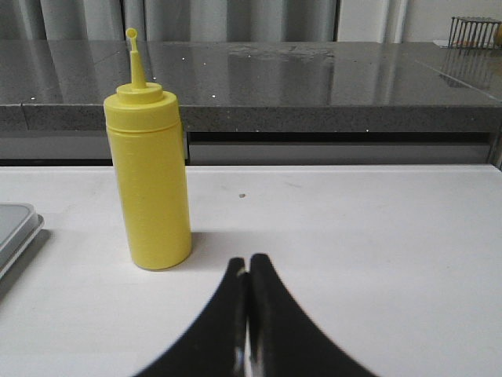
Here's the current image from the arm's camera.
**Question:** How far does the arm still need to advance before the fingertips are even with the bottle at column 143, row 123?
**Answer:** 20.7cm.

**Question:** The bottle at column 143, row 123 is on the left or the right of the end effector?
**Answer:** Left.

